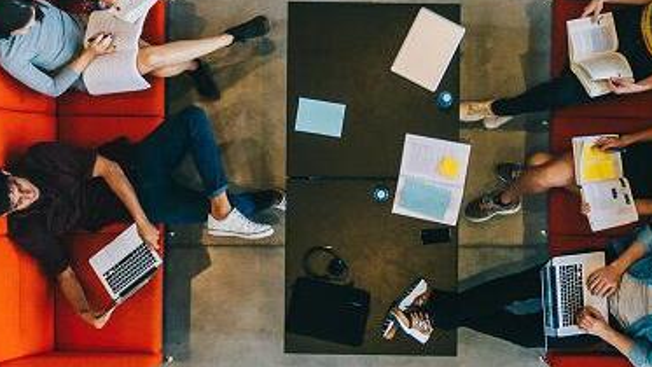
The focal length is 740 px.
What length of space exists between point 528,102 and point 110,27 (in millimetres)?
1926

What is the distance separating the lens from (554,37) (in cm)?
345

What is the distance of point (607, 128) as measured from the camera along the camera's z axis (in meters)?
3.39

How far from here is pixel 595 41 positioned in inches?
127

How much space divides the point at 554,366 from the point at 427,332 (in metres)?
0.64

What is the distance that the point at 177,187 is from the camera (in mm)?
3505

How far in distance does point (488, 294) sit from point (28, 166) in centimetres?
204

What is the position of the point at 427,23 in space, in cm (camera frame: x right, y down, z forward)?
(45, -70, 328)

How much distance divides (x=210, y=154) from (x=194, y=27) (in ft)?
3.09

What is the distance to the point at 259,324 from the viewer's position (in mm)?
3858

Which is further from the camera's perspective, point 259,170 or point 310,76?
point 259,170

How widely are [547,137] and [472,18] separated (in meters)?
0.73

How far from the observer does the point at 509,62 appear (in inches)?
150

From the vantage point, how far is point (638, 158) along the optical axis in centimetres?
302

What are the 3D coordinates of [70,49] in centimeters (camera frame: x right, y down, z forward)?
(-109, -58, 346)

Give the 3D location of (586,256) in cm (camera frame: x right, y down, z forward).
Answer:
(115, 32, 316)

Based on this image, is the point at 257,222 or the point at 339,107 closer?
the point at 339,107

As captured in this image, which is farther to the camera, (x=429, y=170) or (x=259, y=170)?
(x=259, y=170)

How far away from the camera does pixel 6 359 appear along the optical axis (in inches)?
130

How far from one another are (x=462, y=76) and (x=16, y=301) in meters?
2.34

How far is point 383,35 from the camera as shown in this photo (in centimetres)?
328
